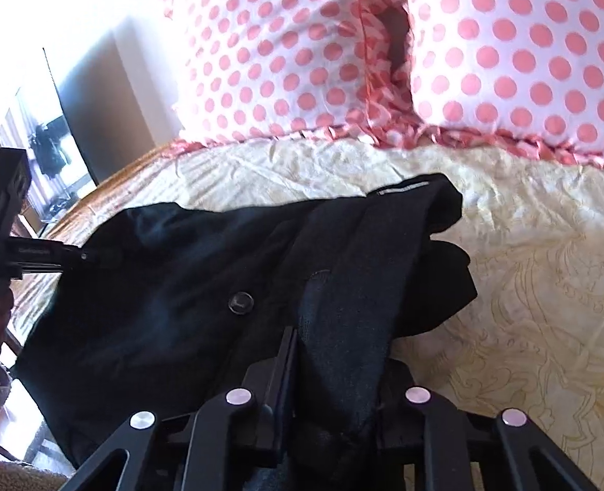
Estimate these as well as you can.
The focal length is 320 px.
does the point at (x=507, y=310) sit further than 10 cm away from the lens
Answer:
yes
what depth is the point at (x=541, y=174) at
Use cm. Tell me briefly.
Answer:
Looks like 26.4 cm.
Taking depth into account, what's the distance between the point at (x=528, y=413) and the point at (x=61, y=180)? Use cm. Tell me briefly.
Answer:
Approximately 389.8 cm.
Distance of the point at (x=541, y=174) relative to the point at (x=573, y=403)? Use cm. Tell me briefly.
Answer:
Roughly 25.4 cm.
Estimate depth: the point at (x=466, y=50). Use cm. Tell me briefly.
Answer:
29.0 cm or so.
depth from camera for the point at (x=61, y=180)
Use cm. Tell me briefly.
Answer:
It's 272.4 cm away.
